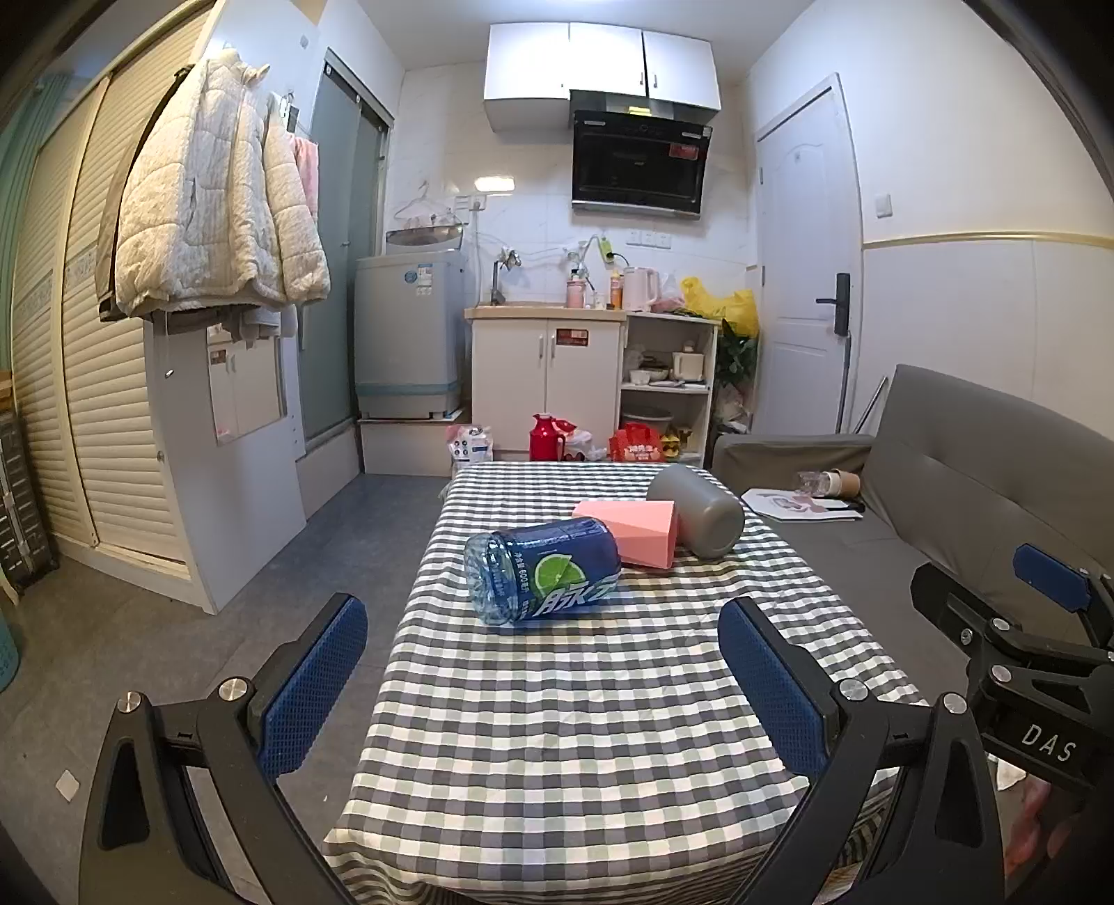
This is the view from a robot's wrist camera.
- What's the camera's distance to the blue bottle at pixel [543, 570] (cm)?
- 30.5 cm
- What's the grasp width for the blue bottle at pixel [543, 570] (cm)?
- 7.0 cm
- Give an estimate of the overall length of the blue bottle at pixel [543, 570]. [cm]
- 11.6 cm
